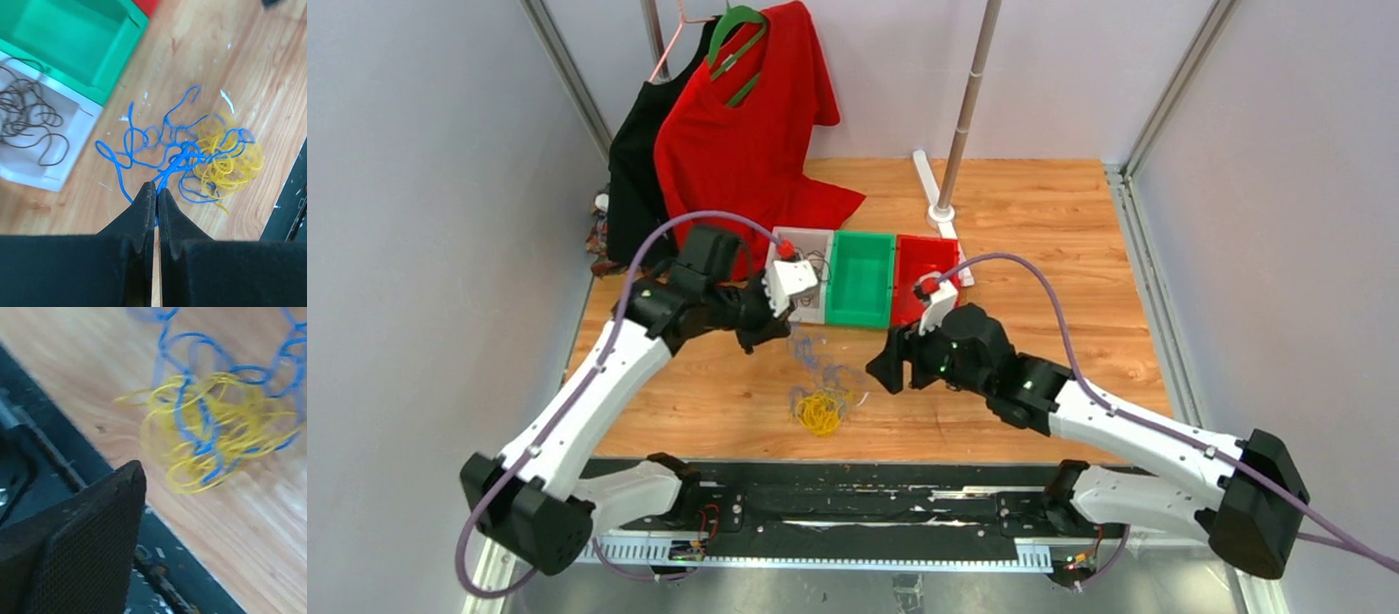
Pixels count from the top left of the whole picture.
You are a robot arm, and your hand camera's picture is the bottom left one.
Is pixel column 124, row 507 nearer the camera than pixel column 257, row 316, or is it the reverse?
=> pixel column 124, row 507
Tell me the distance between pixel column 257, row 316 and pixel column 70, row 441. Round it. Say it as you would aloud.
=> nineteen centimetres
Which of pixel column 70, row 441 and pixel column 167, row 388 is at the front, depth-wise?
=> pixel column 167, row 388
Camera distance of pixel column 171, row 526? Round it. Say it as you would aloud.
=> thirty-six centimetres
Estimate depth: pixel column 209, row 308. Round it. Say it as you would aloud.
=> thirty-five centimetres
Determine the distance from pixel column 167, row 388 to pixel column 267, row 327. Round it. Say it as you would aloud.
=> nine centimetres
Tell me the distance between the camera and pixel column 267, row 327. Round it. Say it as you would aloud.
=> thirty-two centimetres
What is the direct line distance between pixel column 209, row 308 and pixel column 124, row 507? Round it. Say it as you would aloud.
=> twenty-five centimetres
